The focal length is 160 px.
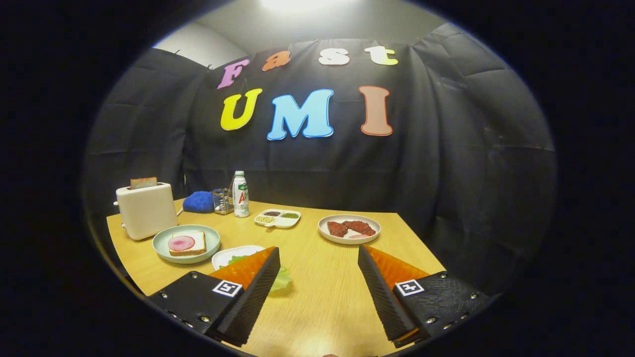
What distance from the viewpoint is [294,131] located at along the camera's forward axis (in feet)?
2.223

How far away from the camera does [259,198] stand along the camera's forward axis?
2.568ft

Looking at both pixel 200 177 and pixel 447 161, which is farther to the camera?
pixel 200 177

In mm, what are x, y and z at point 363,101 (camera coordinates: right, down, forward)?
(159, -377, 546)

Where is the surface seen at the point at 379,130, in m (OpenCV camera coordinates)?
(0.219, -0.240, 0.568)

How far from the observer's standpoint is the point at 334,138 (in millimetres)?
635

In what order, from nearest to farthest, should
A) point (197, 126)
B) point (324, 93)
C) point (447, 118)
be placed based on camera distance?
1. point (447, 118)
2. point (324, 93)
3. point (197, 126)

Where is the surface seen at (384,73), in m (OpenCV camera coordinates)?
(0.254, -0.525, 0.478)

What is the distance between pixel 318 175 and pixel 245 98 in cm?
67.3

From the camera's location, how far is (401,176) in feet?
1.993

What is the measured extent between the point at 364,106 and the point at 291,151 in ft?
1.260

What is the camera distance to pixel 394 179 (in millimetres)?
621

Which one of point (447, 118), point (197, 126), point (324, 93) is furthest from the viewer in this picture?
point (197, 126)

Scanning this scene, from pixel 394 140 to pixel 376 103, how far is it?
7.13 inches

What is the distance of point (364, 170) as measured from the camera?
2.081 ft

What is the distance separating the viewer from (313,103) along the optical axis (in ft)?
2.031

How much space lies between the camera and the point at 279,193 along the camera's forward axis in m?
0.761

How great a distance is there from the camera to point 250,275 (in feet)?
0.252

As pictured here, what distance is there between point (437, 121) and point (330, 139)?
45.7cm

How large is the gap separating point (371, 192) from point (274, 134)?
0.534 m

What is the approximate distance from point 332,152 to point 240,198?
0.405 meters

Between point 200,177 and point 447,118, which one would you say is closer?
point 447,118

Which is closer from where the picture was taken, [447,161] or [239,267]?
[239,267]
